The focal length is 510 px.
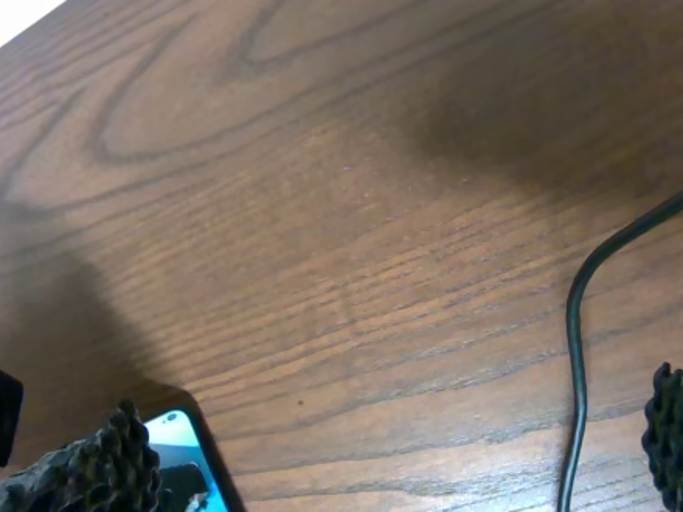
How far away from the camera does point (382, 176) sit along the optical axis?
244 mm

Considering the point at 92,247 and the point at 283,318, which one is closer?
the point at 283,318

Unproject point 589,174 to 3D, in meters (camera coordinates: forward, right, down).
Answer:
(0.207, 0.106, -0.035)

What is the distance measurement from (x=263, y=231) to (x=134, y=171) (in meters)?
0.096

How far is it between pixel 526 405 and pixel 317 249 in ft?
0.401

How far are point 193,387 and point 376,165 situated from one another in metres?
0.153

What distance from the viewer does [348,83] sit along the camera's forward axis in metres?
0.255

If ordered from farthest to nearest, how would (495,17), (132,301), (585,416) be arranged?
(132,301) → (495,17) → (585,416)

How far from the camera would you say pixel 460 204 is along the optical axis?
0.748 feet

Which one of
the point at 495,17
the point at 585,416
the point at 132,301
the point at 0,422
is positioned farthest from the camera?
the point at 132,301

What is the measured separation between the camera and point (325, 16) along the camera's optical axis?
0.864ft

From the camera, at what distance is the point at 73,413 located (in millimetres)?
309

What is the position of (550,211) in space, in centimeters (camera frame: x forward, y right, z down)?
(21.2, 9.1, -1.9)

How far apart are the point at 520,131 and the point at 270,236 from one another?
0.133 m

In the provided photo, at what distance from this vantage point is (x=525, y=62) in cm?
22.1

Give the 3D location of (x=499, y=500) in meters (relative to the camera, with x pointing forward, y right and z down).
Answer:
(0.211, 0.068, 0.105)

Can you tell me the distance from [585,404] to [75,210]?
11.93 inches

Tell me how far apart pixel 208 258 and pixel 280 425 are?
0.317 ft

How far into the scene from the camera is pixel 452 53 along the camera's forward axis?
0.235m

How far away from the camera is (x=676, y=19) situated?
7.80 inches

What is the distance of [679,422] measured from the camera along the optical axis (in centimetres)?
7.8

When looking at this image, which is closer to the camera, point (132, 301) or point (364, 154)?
point (364, 154)

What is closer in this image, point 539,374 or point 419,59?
point 539,374
